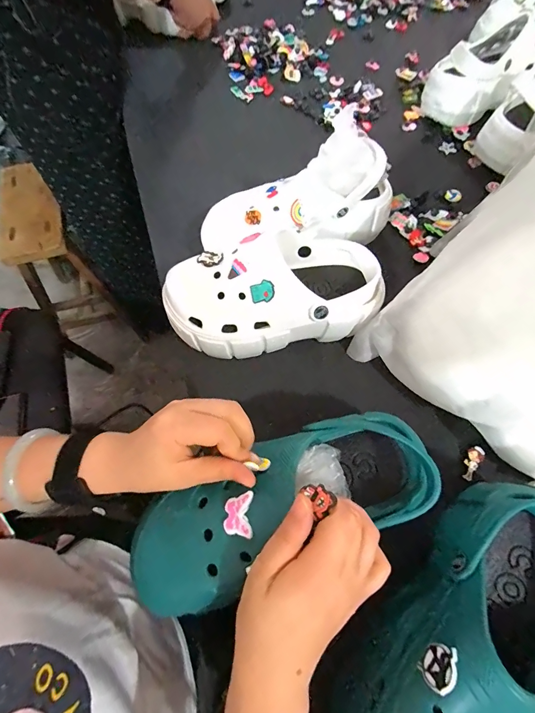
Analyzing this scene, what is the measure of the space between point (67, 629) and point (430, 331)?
15.80 inches

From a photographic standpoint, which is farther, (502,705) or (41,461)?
(41,461)

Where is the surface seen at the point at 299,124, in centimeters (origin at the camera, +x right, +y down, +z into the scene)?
(5.9, -42.5, 64.2)

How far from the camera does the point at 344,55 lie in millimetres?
721

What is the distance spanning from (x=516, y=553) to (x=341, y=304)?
260 millimetres

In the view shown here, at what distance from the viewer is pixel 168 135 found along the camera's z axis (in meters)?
0.639

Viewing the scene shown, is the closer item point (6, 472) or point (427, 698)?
point (427, 698)

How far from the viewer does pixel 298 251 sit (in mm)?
401

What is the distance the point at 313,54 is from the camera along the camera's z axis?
71.1 centimetres

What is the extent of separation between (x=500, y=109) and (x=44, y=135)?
2.607 feet

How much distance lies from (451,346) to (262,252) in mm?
211

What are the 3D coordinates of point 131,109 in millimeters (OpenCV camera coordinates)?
(-262, -475, 673)

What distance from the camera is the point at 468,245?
31.0cm

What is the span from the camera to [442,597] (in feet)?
0.839

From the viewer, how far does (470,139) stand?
23.37 inches

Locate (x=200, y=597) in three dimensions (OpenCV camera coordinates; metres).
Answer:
(-0.050, 0.178, 0.259)

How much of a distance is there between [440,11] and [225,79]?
1.833 feet

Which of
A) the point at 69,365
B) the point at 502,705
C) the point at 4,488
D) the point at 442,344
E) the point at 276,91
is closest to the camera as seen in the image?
the point at 502,705

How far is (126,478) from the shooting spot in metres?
0.282

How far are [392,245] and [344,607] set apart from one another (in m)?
0.450

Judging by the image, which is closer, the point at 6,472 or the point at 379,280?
the point at 6,472

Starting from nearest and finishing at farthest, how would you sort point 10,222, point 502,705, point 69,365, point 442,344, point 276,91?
1. point 502,705
2. point 442,344
3. point 276,91
4. point 10,222
5. point 69,365

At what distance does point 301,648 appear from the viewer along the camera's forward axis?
0.214 meters
